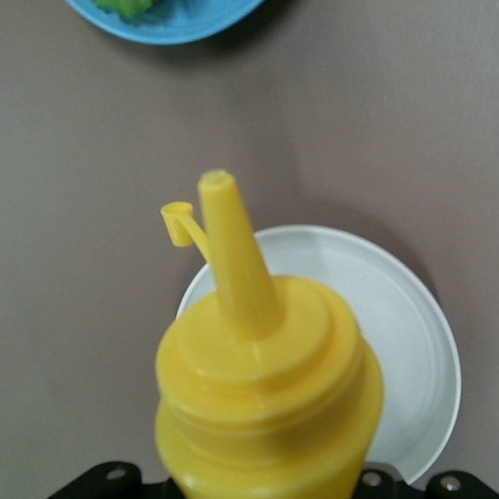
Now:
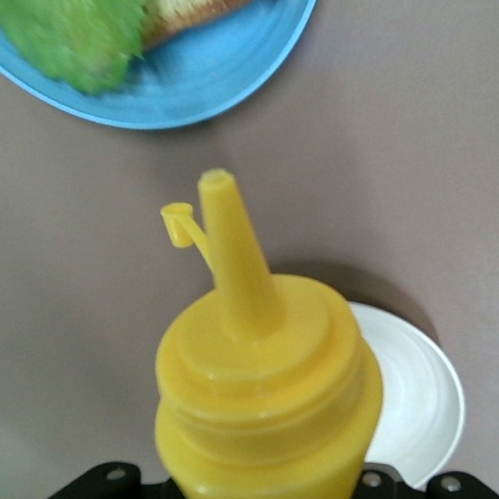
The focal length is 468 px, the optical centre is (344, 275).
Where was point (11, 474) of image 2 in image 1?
[36, 417]
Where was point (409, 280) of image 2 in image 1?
[414, 223]
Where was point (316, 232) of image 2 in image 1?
[321, 165]
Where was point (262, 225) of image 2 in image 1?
[272, 158]
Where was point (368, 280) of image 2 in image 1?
[372, 221]
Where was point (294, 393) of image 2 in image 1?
moved
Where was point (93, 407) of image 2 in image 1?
[111, 349]
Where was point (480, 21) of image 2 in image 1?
out of view
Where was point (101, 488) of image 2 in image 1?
on the gripper
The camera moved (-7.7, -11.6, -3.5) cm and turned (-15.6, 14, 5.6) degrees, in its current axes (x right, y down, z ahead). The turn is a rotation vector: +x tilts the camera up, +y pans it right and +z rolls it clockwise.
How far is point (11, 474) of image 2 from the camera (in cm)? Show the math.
In image 1: (36, 417)
Lens distortion: small
Without the rotation = (36, 417) rotated by (15.6, -14, -5.6) degrees = (-123, 340)
Parallax in x = -123 - 11 = -134 px
Pixels from centre = -123 - 344 = -467 px
Depth = (focal length · move right - pixels from centre · move ahead) / parallax = (468 · (-7.7) - (-467) · (-3.5)) / (-134) = (-3603.6 - 1634.5) / (-134) = -5238.1 / (-134) = 39.1 cm
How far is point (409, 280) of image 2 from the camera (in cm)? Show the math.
In image 1: (414, 223)
Lens distortion: small
Without the rotation = (414, 223) rotated by (15.6, -14, -5.6) degrees = (287, 85)
Parallax in y = 85 - 280 = -195 px
Pixels from centre = 85 - 275 = -190 px
Depth = (focal length · move down - pixels from centre · move ahead) / parallax = (468 · (-11.6) - (-190) · (-3.5)) / (-195) = (-5428.8 - 665) / (-195) = -6093.8 / (-195) = 31.3 cm
